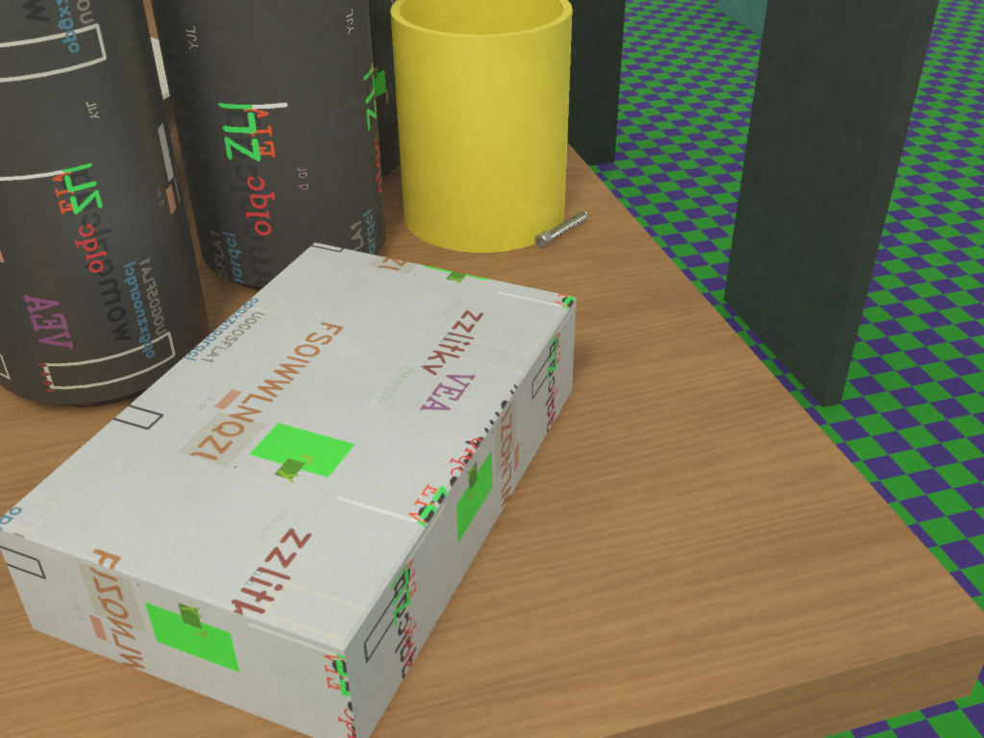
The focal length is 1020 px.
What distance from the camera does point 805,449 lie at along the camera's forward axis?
30.0 cm

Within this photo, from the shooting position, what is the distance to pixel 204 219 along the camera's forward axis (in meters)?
0.362

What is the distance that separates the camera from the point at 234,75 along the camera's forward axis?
0.320 m

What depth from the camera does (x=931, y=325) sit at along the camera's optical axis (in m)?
2.032

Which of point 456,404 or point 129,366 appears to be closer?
point 456,404

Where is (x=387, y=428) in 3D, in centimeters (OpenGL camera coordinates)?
(-2.6, -1.5, -25.2)

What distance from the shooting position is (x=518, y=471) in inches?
11.24

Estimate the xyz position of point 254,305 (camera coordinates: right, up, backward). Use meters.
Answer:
(-0.070, 0.019, -0.299)

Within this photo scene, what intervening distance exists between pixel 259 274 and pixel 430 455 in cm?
14.7

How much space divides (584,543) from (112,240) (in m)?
0.156

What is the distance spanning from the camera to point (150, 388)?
0.266 m

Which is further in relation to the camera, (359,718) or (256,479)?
(256,479)

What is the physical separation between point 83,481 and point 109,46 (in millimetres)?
113

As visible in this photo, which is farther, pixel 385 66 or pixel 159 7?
pixel 385 66

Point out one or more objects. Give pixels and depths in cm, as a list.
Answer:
- box [301, 487]: 23.5 cm

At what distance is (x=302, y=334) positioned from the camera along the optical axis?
0.939 ft

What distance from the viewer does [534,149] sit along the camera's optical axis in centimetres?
37.8

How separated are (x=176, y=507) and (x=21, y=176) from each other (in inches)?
4.08
